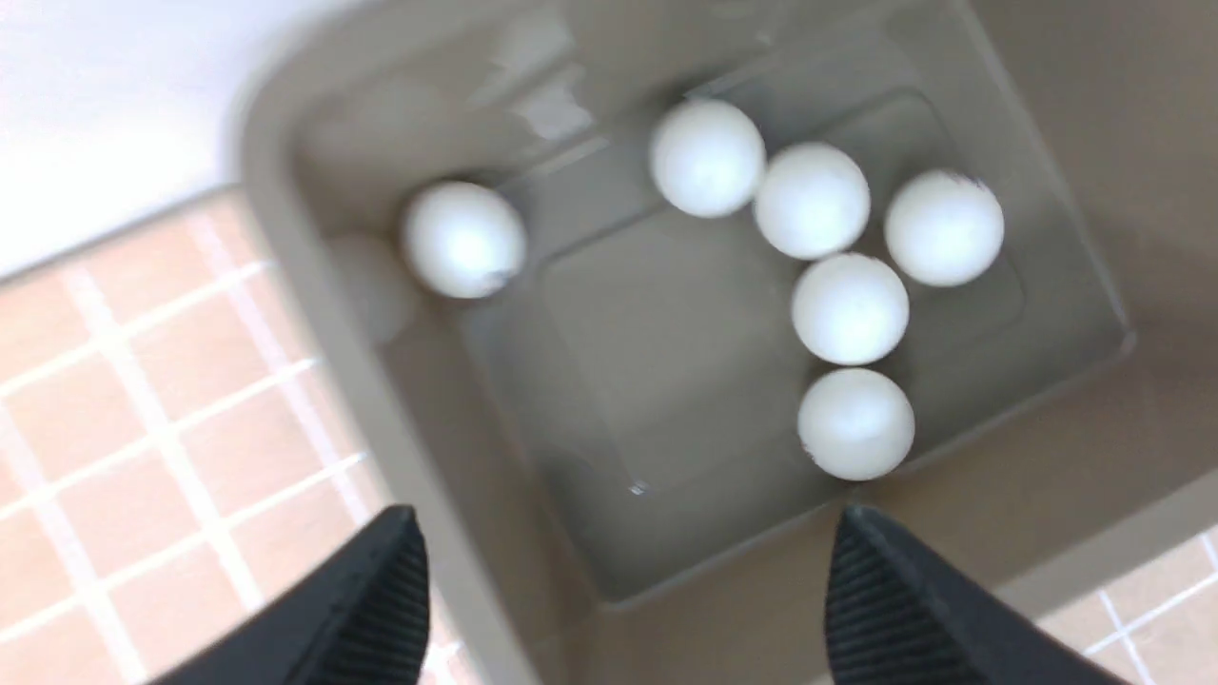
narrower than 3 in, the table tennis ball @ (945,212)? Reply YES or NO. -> YES
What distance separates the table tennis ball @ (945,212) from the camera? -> 0.308 m
